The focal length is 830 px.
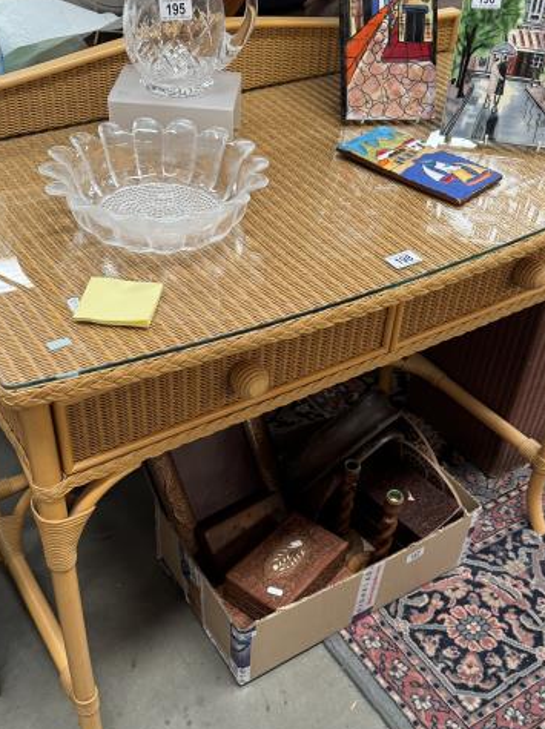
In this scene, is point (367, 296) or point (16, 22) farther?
point (16, 22)

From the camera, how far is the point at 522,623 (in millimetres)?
1515

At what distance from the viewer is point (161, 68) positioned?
46.3 inches

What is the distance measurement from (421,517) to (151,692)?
0.58 m

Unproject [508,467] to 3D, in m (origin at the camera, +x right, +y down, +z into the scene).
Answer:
(0.53, 0.23, 1.83)

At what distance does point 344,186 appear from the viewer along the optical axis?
114 cm

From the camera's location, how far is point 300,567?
1401 millimetres

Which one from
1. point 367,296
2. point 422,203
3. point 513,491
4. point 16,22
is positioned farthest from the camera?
point 513,491

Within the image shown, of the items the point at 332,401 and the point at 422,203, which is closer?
the point at 422,203

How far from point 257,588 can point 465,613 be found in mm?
433

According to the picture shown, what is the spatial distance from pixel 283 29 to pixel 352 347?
59 centimetres

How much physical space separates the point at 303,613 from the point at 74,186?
2.49ft

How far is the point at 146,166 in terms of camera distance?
1.16m

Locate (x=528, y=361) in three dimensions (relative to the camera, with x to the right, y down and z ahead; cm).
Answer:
(51, 0, 164)

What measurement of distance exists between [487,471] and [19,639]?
3.41 feet

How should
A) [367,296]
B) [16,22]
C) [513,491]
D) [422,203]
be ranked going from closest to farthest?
[367,296], [422,203], [16,22], [513,491]

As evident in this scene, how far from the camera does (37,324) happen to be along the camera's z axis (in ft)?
2.79

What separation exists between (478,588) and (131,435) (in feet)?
3.06

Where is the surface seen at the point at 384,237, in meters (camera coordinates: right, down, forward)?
(0.14, -0.16, 1.04)

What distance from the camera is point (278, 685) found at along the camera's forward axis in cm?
139

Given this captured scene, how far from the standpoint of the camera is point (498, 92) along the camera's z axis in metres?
1.24

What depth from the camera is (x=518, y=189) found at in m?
1.15
